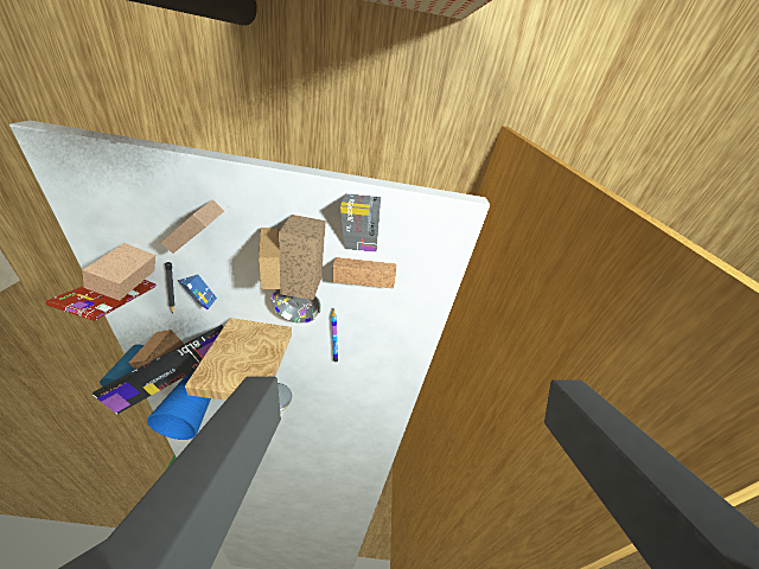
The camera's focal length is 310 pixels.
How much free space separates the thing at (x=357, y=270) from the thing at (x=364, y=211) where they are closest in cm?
1.4
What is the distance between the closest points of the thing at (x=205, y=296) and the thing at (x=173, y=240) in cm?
6.5
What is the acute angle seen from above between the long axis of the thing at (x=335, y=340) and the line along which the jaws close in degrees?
87
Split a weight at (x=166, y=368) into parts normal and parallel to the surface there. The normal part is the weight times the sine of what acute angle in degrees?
54
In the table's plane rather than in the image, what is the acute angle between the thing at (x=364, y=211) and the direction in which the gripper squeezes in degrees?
86
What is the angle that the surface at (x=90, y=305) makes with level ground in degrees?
71
